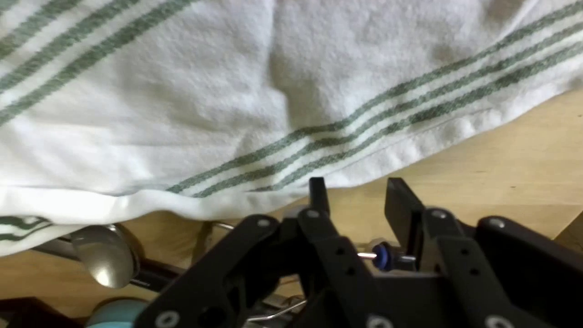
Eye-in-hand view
Say which is nearer to the lens: the metal spoon at column 105, row 255 or pixel column 91, row 158.
Answer:
pixel column 91, row 158
Does pixel column 82, row 193 fall at a range of less than 0.16m from the camera?
Answer:
no
Could you estimate how far pixel column 499, row 30 is from the camera?
Answer:
0.165m
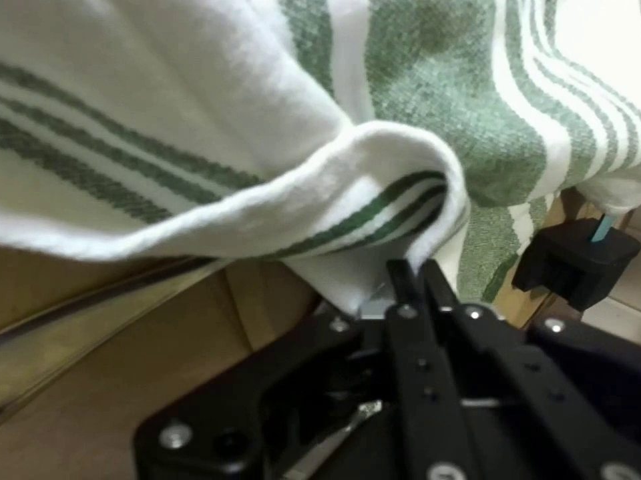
Say which is nearer to the lens: the teal strip at column 602, row 229 or the flat silvery metal utensil handle at column 23, row 367.
Answer:
the flat silvery metal utensil handle
Does pixel column 5, row 123 fall at a range of less than 0.2m from the camera?
Answer:
yes
Could you estimate how far pixel column 135, row 71 is from the camera?
Answer:
0.098m
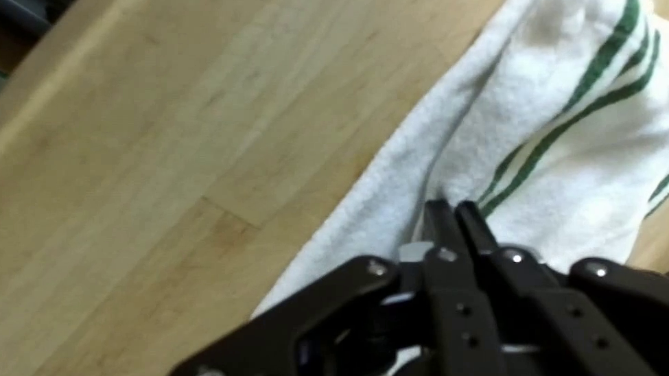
Say which is nearer to the lens: the butcher-block countertop at column 189, row 160 or the white dish towel at column 573, row 99.
Answer:
the butcher-block countertop
Does pixel column 425, row 195 fall at a range of less than 0.41m from the camera?
Answer:
yes
Could you estimate how far pixel column 74, row 275 is from the camera?
Answer:
0.134m
